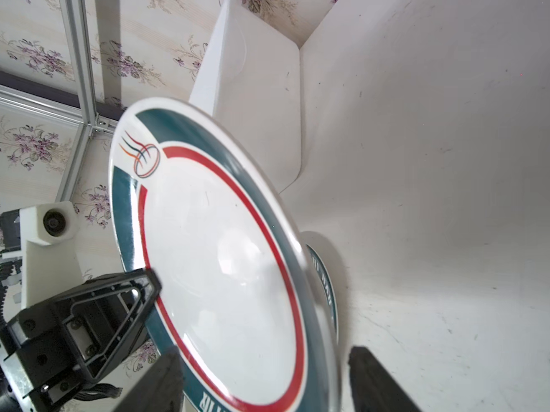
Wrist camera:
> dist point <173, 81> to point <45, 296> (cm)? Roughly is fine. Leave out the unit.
61
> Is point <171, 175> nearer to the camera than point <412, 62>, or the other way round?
point <171, 175>
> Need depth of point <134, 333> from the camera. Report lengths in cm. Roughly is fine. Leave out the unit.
20
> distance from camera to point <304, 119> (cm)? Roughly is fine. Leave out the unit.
43
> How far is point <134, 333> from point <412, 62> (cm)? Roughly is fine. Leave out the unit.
33
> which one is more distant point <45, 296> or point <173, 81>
point <173, 81>
